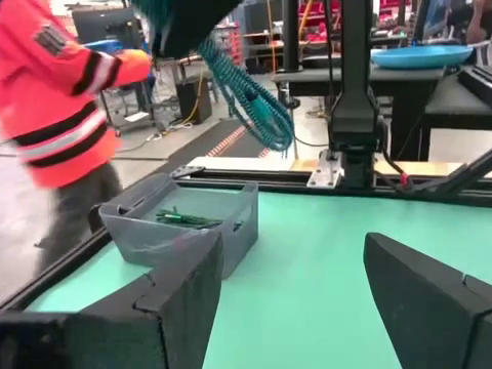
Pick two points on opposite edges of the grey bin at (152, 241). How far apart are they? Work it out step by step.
Actual size: about 21.0 cm
Opposite edges: (101, 216), (257, 232)
Size in pixels = sqrt((257 - 101)^2 + (232 - 216)^2) = 157 px
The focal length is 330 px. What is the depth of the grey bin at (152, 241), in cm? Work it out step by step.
Depth = focal length * actual size / size in pixels = 330 * 21.0 / 157 = 44.1 cm
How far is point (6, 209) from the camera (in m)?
2.66
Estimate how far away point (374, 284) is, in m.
0.10
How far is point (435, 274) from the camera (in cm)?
7.5
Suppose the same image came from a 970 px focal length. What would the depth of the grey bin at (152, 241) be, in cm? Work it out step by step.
Depth = focal length * actual size / size in pixels = 970 * 21.0 / 157 = 129.7 cm
